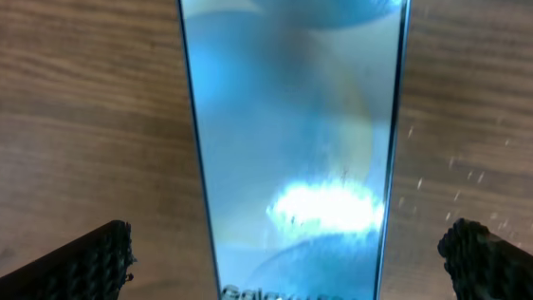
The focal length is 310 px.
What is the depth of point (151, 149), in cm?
13.7
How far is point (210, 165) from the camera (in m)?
0.128
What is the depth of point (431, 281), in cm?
14.0
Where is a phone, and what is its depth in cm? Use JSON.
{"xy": [295, 24], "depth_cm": 10.2}
